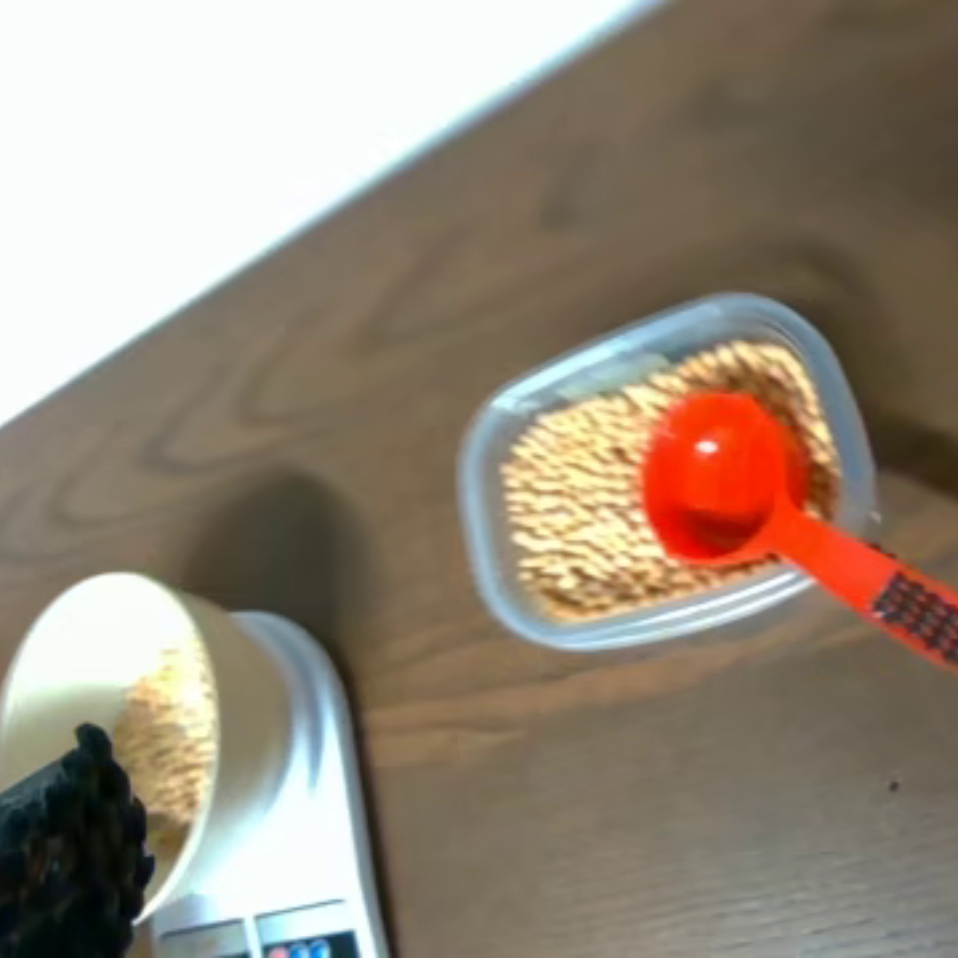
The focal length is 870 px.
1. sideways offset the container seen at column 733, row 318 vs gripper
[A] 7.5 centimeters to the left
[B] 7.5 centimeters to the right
[B] 7.5 centimeters to the right
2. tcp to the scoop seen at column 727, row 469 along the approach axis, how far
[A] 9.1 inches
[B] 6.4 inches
[A] 9.1 inches
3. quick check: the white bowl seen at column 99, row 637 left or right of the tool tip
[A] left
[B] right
[A] left
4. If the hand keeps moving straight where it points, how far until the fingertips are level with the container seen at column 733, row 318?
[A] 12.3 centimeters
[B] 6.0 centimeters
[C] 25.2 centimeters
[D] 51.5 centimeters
[C] 25.2 centimeters
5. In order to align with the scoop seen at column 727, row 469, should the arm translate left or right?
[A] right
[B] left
[A] right
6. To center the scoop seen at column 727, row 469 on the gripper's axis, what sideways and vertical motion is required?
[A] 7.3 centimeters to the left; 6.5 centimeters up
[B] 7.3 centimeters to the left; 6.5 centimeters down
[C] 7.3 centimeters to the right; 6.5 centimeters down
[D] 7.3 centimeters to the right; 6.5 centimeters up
[C] 7.3 centimeters to the right; 6.5 centimeters down
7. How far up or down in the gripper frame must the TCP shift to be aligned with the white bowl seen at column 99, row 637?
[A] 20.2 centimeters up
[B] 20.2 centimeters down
[B] 20.2 centimeters down
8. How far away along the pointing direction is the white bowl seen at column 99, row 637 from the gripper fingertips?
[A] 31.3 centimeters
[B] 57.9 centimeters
[A] 31.3 centimeters
